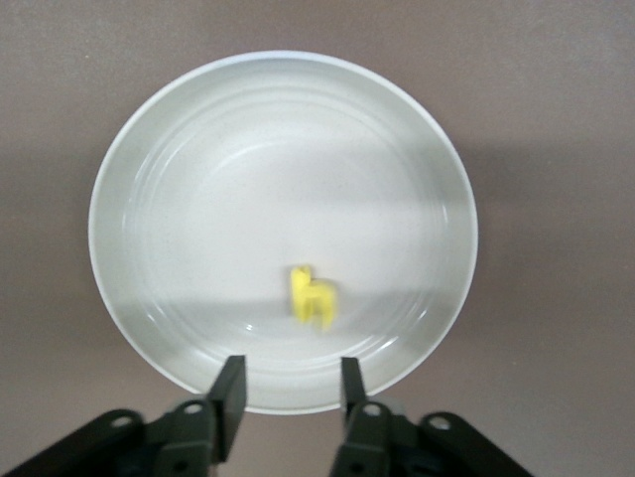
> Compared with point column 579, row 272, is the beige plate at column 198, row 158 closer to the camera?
Yes
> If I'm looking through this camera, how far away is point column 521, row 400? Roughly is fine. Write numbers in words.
Twenty-six centimetres
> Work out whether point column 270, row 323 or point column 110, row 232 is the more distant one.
Point column 270, row 323
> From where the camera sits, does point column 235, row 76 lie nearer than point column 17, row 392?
Yes
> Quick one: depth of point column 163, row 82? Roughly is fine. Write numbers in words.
Nineteen centimetres
